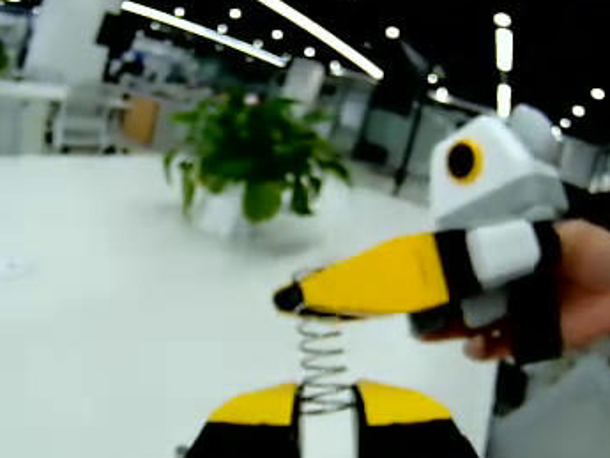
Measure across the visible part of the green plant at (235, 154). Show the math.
Actual size ~ 35.6 cm
Endpoints: (177, 147), (345, 169)
Size in pixels = sqrt((345 - 177)**2 + (169 - 147)**2) = 169 px
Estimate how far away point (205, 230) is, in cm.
74.0
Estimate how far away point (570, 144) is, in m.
4.987
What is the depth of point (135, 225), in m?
0.655
